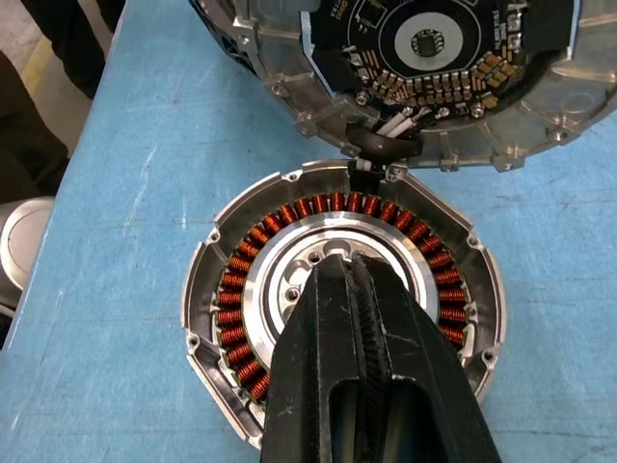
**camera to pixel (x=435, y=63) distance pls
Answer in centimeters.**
Approximately 9.3 centimeters.

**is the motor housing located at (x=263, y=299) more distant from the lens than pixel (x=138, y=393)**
No.

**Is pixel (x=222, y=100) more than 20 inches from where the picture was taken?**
No.

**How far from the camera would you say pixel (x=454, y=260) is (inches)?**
Approximately 4.6 inches.

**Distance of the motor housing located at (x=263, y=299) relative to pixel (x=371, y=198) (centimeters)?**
Approximately 4.7 centimeters.

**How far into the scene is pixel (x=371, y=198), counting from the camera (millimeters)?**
Approximately 124 millimeters.

